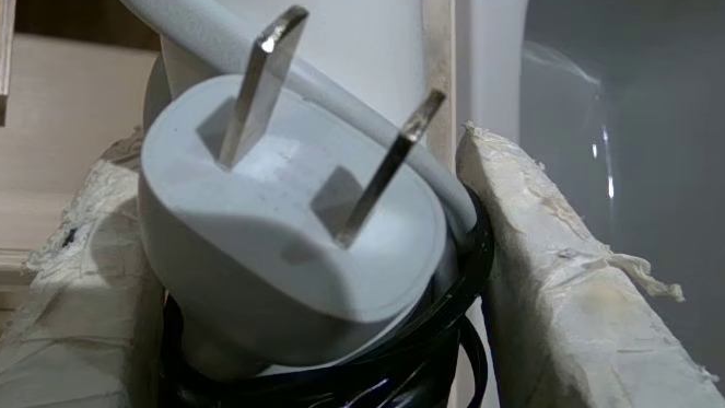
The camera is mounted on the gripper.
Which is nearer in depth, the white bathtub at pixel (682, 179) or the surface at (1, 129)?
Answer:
The surface at (1, 129).
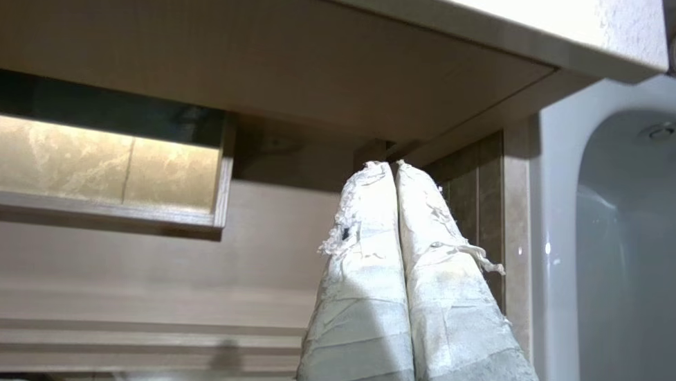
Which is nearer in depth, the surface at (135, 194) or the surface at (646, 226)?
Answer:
The surface at (135, 194).
